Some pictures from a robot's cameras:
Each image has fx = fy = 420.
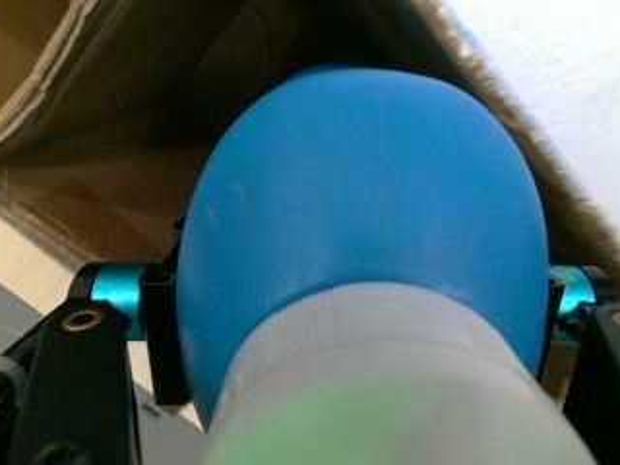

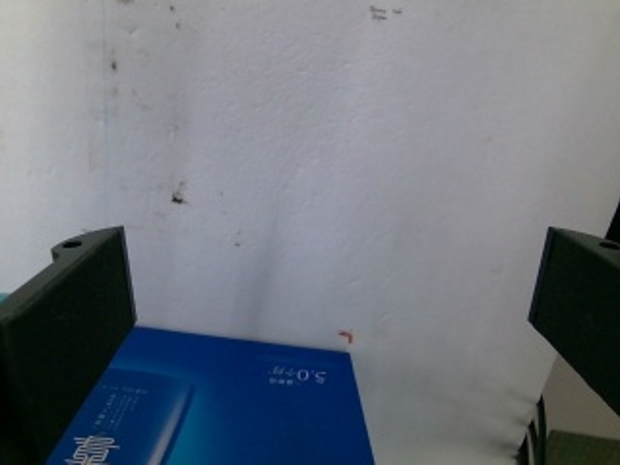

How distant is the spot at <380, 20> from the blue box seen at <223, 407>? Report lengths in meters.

0.211 m

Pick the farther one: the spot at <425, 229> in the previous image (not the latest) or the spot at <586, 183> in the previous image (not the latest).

The spot at <586, 183> in the previous image (not the latest)

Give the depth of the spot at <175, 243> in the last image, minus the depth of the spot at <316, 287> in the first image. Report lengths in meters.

0.169 m

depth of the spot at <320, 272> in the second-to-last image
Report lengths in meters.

0.076 m

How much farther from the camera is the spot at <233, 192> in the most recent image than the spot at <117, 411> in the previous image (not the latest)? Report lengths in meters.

0.177 m

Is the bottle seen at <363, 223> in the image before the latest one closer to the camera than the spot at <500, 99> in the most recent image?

Yep

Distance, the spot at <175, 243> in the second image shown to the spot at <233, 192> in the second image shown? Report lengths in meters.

0.047 m

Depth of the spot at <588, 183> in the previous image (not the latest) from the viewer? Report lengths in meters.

0.262 m

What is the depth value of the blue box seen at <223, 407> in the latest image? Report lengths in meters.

0.209 m

